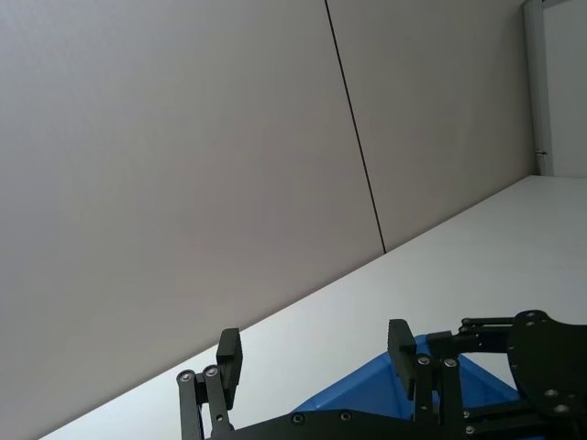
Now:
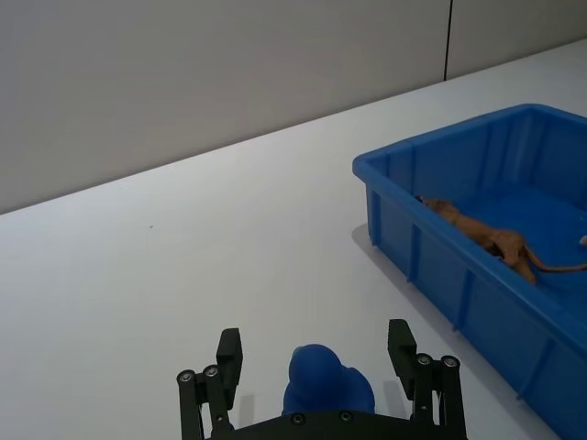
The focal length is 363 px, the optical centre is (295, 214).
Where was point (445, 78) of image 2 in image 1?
[384, 250]
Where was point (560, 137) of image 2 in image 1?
hidden
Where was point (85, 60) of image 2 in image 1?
[46, 327]
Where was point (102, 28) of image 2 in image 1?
[60, 299]
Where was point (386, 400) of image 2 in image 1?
out of view
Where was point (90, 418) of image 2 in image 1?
out of view
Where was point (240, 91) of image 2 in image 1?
[192, 313]
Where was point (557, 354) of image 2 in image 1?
out of view
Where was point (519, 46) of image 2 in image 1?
[446, 207]
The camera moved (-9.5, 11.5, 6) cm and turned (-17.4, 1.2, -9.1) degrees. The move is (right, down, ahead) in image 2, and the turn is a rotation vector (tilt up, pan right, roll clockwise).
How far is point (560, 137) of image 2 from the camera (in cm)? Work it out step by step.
Match in image 1: hidden, so can't triangulate
Depth ≈ 27.9 cm
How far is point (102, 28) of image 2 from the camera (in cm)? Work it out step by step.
Match in image 1: (60, 299)
Lens distortion: small
Corrected for the turn = (60, 299) rotated by (17.4, -1.2, 9.1) degrees = (49, 149)
Shift in y = 149 - 28 = 121 px
Pixels from centre = 149 - 214 = -65 px
Depth = (focal length · move down - pixels from centre · move ahead) / shift = (363 · 11.5 - (-65) · 6) / 121 = (4174.5 - (-390)) / 121 = 4564.5 / 121 = 37.7 cm
